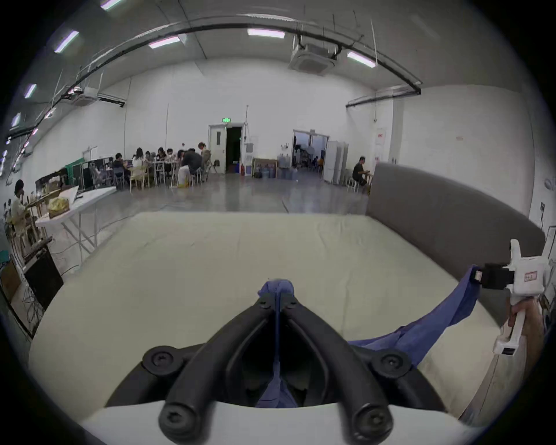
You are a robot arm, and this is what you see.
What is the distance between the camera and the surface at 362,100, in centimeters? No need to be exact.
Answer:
Close to 581 centimeters.
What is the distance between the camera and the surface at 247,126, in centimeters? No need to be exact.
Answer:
Close to 594 centimeters.
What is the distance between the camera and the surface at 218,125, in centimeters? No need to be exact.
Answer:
Close to 569 centimeters.
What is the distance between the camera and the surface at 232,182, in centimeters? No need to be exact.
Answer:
Close to 506 centimeters.
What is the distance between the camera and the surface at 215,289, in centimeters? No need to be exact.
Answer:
Close to 50 centimeters.
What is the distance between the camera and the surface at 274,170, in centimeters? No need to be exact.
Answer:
Close to 630 centimeters.
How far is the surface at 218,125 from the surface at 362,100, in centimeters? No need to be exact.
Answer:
They're about 679 centimeters apart.
